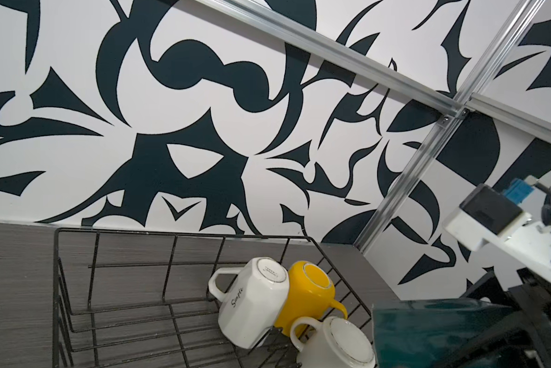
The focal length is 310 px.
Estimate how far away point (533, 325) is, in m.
0.21
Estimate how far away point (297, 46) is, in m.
0.56
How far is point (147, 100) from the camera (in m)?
0.53
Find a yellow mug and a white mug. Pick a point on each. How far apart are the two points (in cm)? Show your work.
Yellow mug: at (311, 288), depth ≈ 47.9 cm
White mug: at (252, 301), depth ≈ 43.5 cm
Offset in the image plane ≈ 9.3 cm
Depth offset = 47.9 − 43.5 = 4.4 cm
Straight-line distance = √(offset in the image plane² + depth offset²) = √(9.3² + 4.4²) = 10.3 cm
